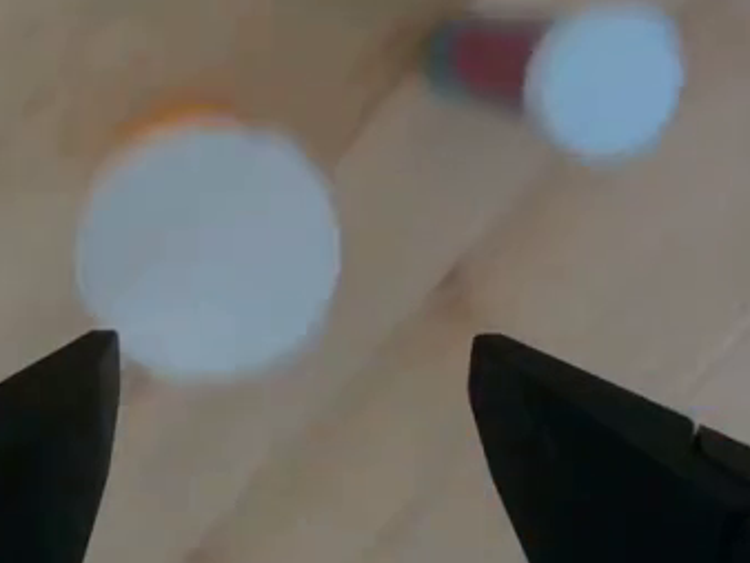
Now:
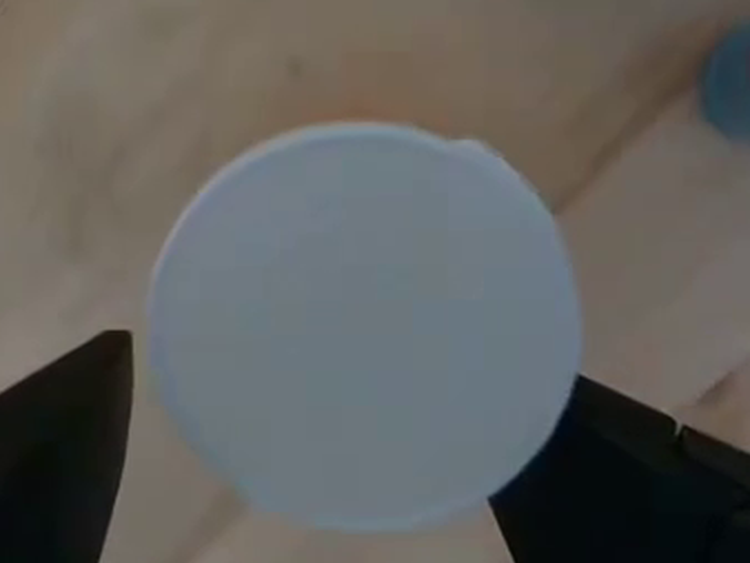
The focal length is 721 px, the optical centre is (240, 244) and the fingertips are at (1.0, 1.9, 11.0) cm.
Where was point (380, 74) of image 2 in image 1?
[199, 61]
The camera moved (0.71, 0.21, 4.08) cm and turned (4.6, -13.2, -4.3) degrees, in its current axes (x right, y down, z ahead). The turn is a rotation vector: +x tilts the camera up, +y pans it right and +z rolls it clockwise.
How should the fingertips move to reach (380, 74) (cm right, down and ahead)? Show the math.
In image 1: (199, 61)
Lens distortion: small
With the camera's turn undone = (199, 61) rotated by (-4.6, 13.2, 4.3) degrees = (377, 123)
Shift in y = 123 - 74 = 49 px
Pixels from centre = 123 - 244 = -121 px
Depth = (focal length · move down - pixels from centre · move ahead) / shift = (721 · 0.21 - (-121) · 4.08) / 49 = (151.41 - (-493.68)) / 49 = 645.09 / 49 = 13.2 cm
Right of the camera = (x - centre x) · depth / focal length = (380 - 240) · 13.2 / 721 = 2.6 cm
Down from the camera = (y - centre y) · depth / focal length = (74 - 244) · 13.2 / 721 = -3.1 cm
From the fingertips = (right, down, depth) - fingertips = (2.6, -3.1, 13.2) - (1.0, 1.9, 11.0) = (1.6, -5.0, 2.2) cm
If I closed now, would that point be between the fingertips? no
